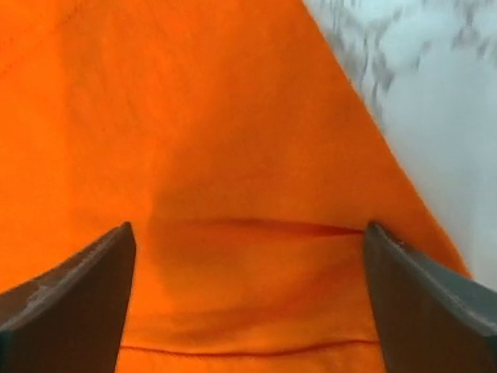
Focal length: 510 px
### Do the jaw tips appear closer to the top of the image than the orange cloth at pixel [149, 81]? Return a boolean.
False

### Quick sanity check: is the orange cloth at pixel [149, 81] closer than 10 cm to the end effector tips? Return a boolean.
True

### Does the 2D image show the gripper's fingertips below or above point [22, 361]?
Above

